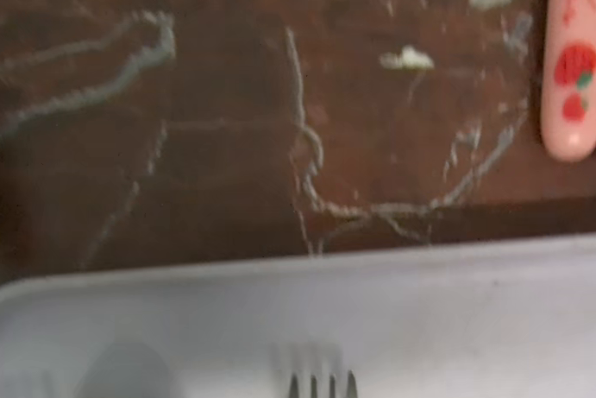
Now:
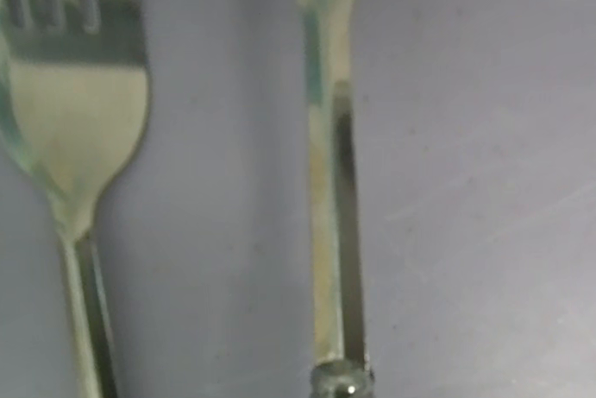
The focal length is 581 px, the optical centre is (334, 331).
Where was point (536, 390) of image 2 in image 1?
out of view
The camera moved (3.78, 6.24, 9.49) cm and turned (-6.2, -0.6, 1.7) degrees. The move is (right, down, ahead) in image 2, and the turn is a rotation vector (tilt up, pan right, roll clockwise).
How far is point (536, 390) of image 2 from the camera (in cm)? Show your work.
Match in image 1: out of view, so can't triangulate
Estimated depth ≈ 9.6 cm
